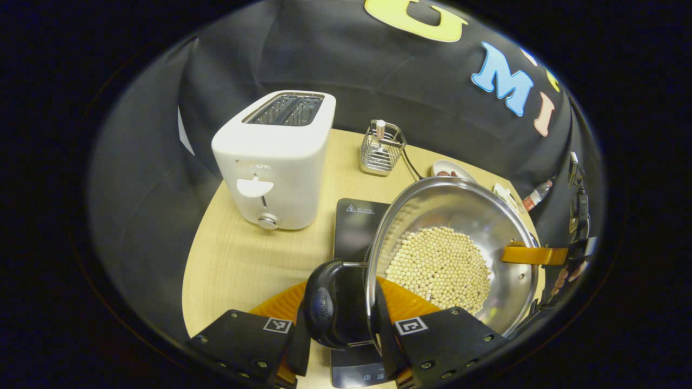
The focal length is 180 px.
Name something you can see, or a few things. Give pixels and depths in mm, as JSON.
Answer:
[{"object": "white two-slot toaster", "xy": [273, 162], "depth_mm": 143}, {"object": "induction cooktop", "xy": [356, 227], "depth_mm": 237}]

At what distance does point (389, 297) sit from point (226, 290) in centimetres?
22.8

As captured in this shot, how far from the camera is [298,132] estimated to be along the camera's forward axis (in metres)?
0.157

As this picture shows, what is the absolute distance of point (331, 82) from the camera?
0.371m

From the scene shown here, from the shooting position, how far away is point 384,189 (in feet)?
1.225

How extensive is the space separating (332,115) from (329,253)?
8.92 inches

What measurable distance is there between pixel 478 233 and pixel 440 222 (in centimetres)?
8.3

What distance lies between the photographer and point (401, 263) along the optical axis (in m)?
0.176

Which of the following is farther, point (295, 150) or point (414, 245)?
point (414, 245)

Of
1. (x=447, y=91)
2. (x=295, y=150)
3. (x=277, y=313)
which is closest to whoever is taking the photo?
(x=277, y=313)

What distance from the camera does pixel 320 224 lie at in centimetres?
28.7

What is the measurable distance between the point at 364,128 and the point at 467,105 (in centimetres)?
39.7

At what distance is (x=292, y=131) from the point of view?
6.14 inches

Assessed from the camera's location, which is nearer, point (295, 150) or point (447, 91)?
point (295, 150)

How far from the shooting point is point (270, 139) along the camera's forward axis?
0.466 ft

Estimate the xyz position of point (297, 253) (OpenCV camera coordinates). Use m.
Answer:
(-0.073, 0.094, 0.244)

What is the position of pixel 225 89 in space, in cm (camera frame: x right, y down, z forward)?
(-36.2, -37.4, 32.3)

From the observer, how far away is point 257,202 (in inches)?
7.46
